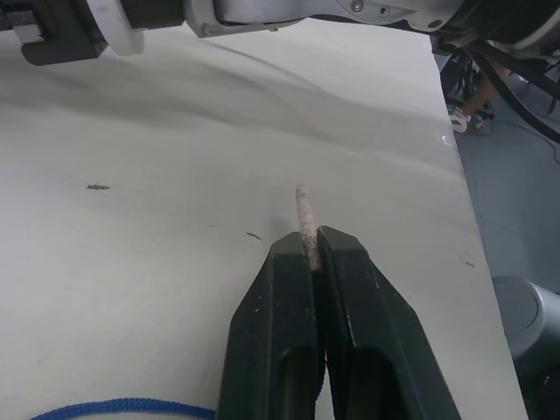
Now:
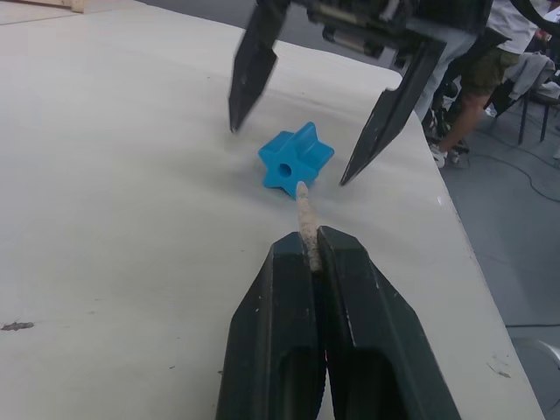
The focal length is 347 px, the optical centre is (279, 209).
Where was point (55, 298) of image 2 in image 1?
[119, 176]
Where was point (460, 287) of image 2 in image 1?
[448, 206]
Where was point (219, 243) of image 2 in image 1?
[246, 151]
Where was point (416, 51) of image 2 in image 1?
out of view
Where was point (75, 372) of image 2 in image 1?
[139, 224]
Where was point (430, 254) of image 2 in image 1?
[427, 179]
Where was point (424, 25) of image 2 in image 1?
out of view
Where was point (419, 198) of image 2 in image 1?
[425, 136]
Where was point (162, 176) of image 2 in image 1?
[197, 96]
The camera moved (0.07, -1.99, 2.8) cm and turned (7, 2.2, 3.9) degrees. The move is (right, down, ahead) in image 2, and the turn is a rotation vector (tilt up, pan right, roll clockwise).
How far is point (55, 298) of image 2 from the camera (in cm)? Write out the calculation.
In image 1: (119, 176)
Lens distortion: small
With the camera's turn undone = (119, 176) rotated by (-7, -2.2, -3.9) degrees = (102, 230)
Parallax in y = 230 - 298 = -68 px
Pixels from centre = 230 - 209 = 21 px
Depth = (focal length * move down - pixels from centre * move ahead) / parallax = (347 * (-1.99) - 21 * 2.8) / (-68) = (-690.53 - 58.8) / (-68) = -749.33 / (-68) = 11.0 cm
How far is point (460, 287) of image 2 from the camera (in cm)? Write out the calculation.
In image 1: (448, 206)
Lens distortion: small
With the camera's turn undone = (448, 206) rotated by (-7, -2.2, -3.9) degrees = (433, 237)
Parallax in y = 237 - 287 = -50 px
Pixels from centre = 237 - 209 = 28 px
Depth = (focal length * move down - pixels from centre * move ahead) / parallax = (347 * (-1.99) - 28 * 2.8) / (-50) = (-690.53 - 78.4) / (-50) = -768.93 / (-50) = 15.4 cm
